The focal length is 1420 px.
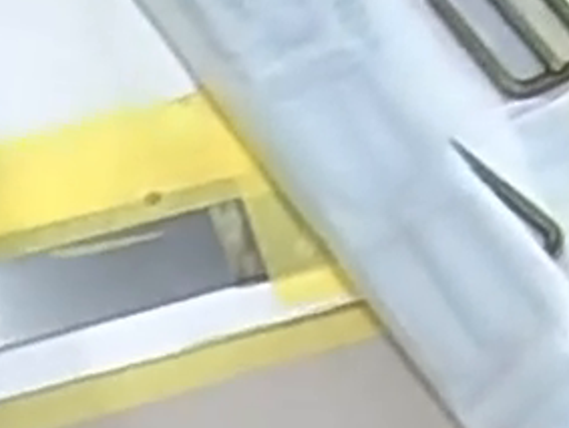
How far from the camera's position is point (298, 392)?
0.31 m

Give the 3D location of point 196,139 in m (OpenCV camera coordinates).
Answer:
(-0.021, -0.018, 0.341)

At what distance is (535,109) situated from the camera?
34.6 cm

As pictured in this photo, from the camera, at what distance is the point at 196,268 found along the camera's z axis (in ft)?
1.06

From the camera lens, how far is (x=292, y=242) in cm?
32.4

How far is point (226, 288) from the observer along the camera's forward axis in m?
0.32

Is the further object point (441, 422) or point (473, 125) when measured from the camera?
point (473, 125)

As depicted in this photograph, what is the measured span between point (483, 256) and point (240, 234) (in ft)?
0.19

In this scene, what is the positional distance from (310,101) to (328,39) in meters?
0.02

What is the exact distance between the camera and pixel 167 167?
0.34m

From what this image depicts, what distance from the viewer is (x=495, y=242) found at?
309 mm

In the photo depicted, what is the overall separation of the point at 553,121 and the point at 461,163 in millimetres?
34

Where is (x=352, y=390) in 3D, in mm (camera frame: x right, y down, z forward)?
(15, 38, 305)

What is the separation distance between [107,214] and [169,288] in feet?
0.08

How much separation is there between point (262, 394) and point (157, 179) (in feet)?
0.20

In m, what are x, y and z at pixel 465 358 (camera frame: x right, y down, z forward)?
(0.039, 0.031, 0.302)

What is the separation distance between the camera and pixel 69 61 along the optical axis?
35.6 cm

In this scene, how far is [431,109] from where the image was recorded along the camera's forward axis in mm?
347

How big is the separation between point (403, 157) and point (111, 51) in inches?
3.36
